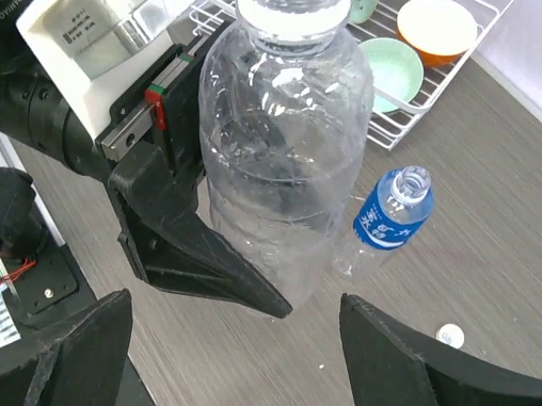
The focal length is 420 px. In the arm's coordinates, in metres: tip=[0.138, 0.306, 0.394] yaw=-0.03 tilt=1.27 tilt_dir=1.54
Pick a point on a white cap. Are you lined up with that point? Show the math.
White cap: at (288, 26)
Where the gripper would land, going straight down: (237, 386)
Error right in the picture ≈ 0.014 m
Error up in the picture ≈ 0.055 m
Picture right, in the arm's axes = (cos(yaw), sin(yaw)) = (cos(-0.03), sin(-0.03)) = (1.000, -0.030)
Picture up, in the arm's axes = (-sin(yaw), cos(yaw)) = (0.030, 1.000)
Move = error right * picture right + error up * picture up = 0.014 * (1.000, -0.030) + 0.055 * (0.030, 1.000) = (0.016, 0.055) m
Goal = tip + move = (0.138, 0.306) + (0.016, 0.055) = (0.154, 0.361) m
Length of the move = sqrt(0.016^2 + 0.055^2) = 0.057 m
Lined up (within 0.02 m)? 0.057 >= 0.02, so no
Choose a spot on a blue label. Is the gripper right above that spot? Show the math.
Blue label: at (376, 229)
Where the gripper would land, going straight down: (237, 386)
Error right in the picture ≈ 0.137 m
Error up in the picture ≈ 0.137 m
Picture right, in the arm's axes = (cos(yaw), sin(yaw)) = (cos(-0.03), sin(-0.03)) = (1.000, -0.030)
Picture up, in the arm's axes = (-sin(yaw), cos(yaw)) = (0.030, 1.000)
Move = error right * picture right + error up * picture up = 0.137 * (1.000, -0.030) + 0.137 * (0.030, 1.000) = (0.141, 0.133) m
Goal = tip + move = (0.138, 0.306) + (0.141, 0.133) = (0.279, 0.439) m
Length of the move = sqrt(0.141^2 + 0.133^2) = 0.194 m
Lined up (within 0.02 m)? 0.194 >= 0.02, so no
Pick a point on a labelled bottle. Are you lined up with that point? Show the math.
Labelled bottle: at (400, 203)
Where the gripper would land, going straight down: (237, 386)
Error right in the picture ≈ 0.150 m
Error up in the picture ≈ 0.148 m
Picture right, in the arm's axes = (cos(yaw), sin(yaw)) = (cos(-0.03), sin(-0.03)) = (1.000, -0.030)
Picture up, in the arm's axes = (-sin(yaw), cos(yaw)) = (0.030, 1.000)
Move = error right * picture right + error up * picture up = 0.150 * (1.000, -0.030) + 0.148 * (0.030, 1.000) = (0.154, 0.143) m
Goal = tip + move = (0.138, 0.306) + (0.154, 0.143) = (0.292, 0.449) m
Length of the move = sqrt(0.154^2 + 0.143^2) = 0.210 m
Lined up (within 0.02 m)? 0.210 >= 0.02, so no
